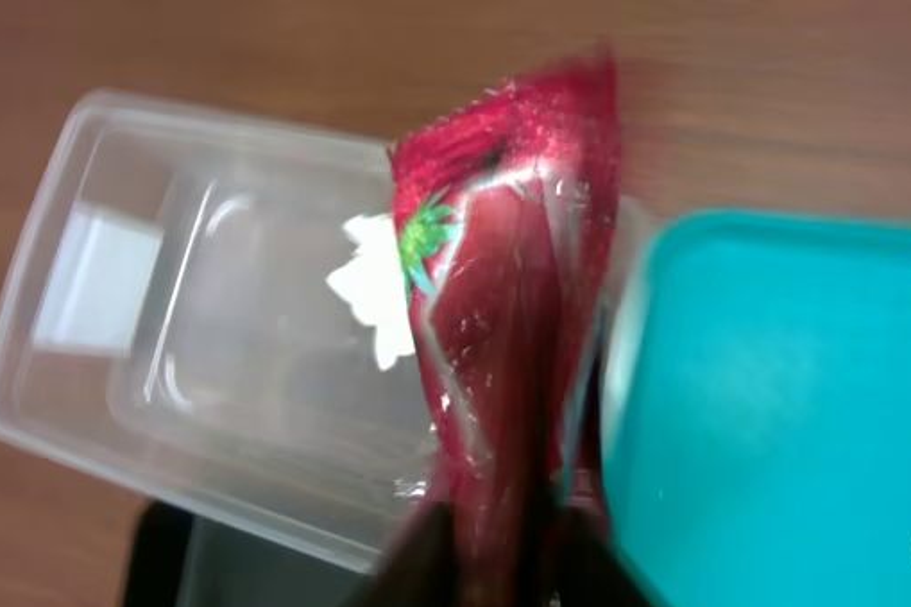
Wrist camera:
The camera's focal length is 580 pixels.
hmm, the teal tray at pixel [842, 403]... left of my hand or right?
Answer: Right
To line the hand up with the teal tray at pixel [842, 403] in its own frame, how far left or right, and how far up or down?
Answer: 18.0 centimetres right, then 10.3 centimetres down
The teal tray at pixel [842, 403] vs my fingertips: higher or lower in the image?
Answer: Higher
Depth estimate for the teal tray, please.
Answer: 31.1 centimetres
